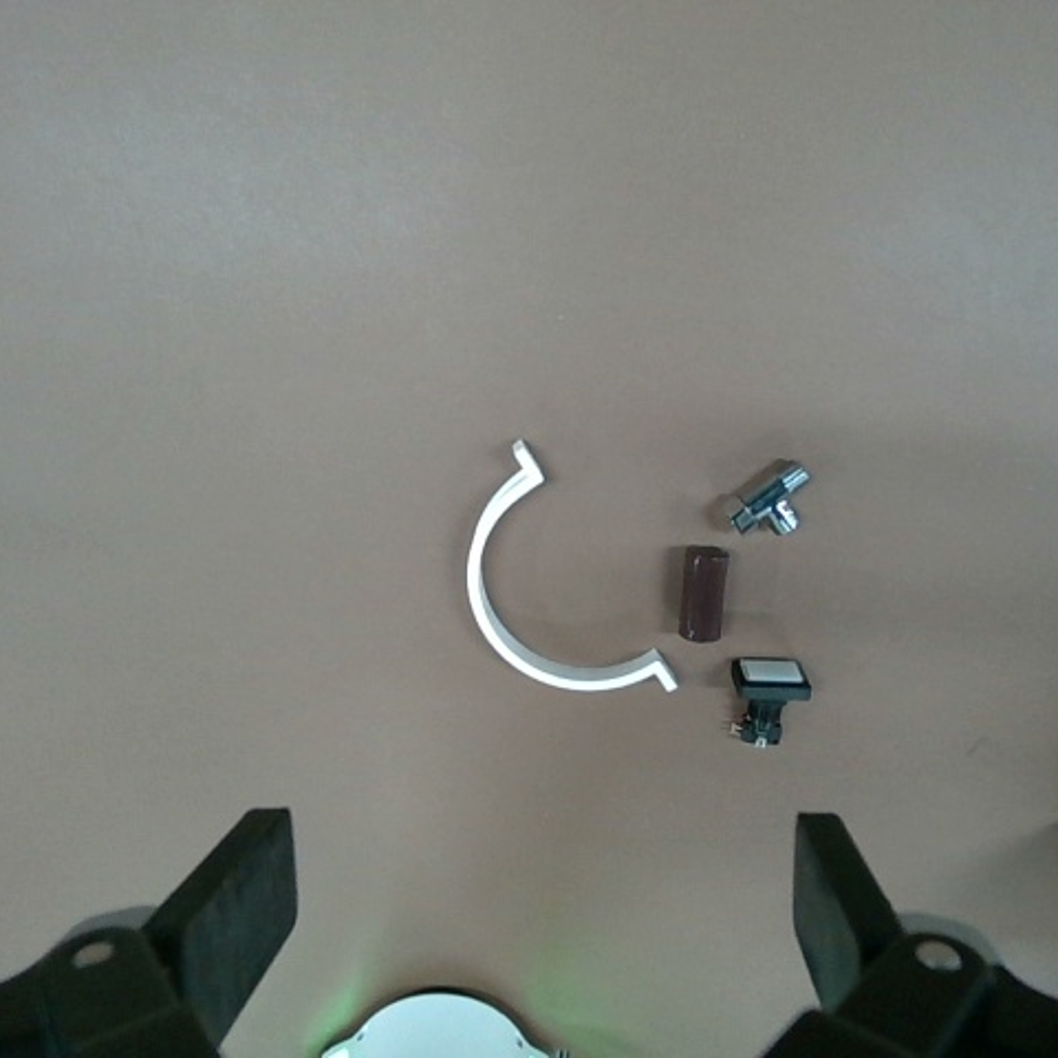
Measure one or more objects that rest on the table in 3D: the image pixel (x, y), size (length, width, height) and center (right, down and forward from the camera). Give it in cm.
dark brown cylinder: [706, 569], [6.3, 2.8, 2.0], [11.7, 4.3, 57.8] cm
white curved plastic part: [651, 664], [19.9, 9.3, 1.8], [1.3, 4.9, 58.3] cm
black plastic part: [761, 721], [6.5, 4.9, 2.8], [16.9, 12.1, 59.4] cm

